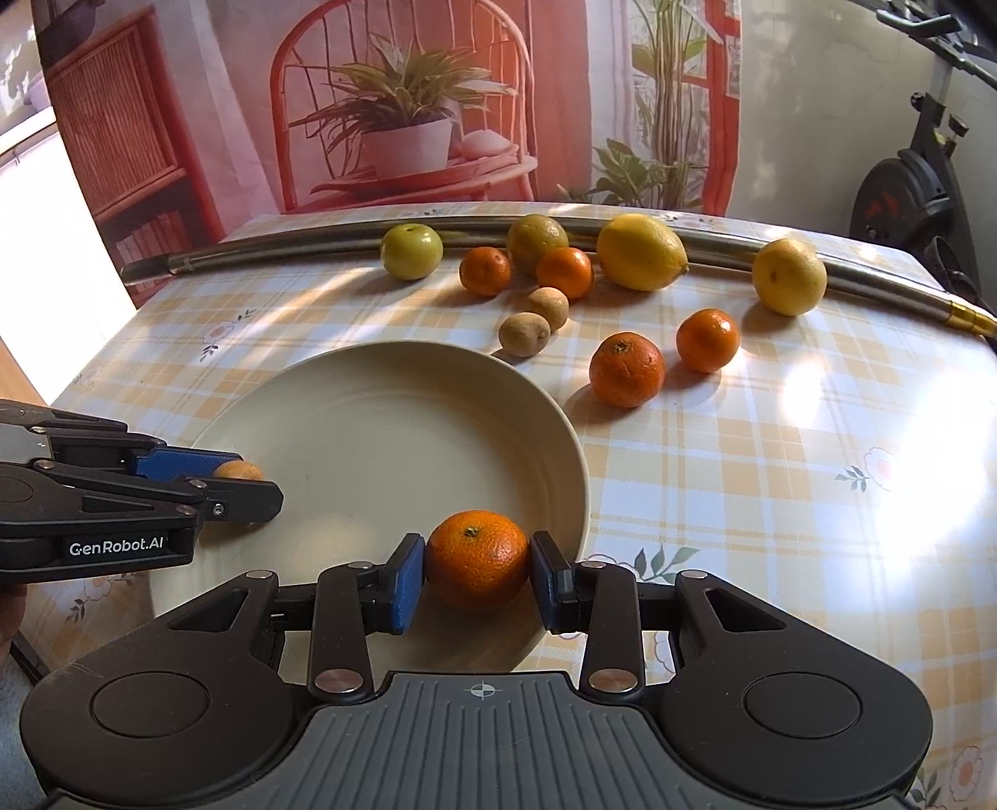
In this image, which is closer: the green apple or the small brown fruit at (524, 333)? Answer in JSON.
Answer: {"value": "small brown fruit"}
the small brown fruit at (524, 333), width
In cm, please. Answer in JSON.
Answer: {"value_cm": 2.9}
What is the direct line distance between the orange at (628, 364) and the tangerine at (566, 268) (cm)? Answer in JSON.
Answer: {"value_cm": 10.4}
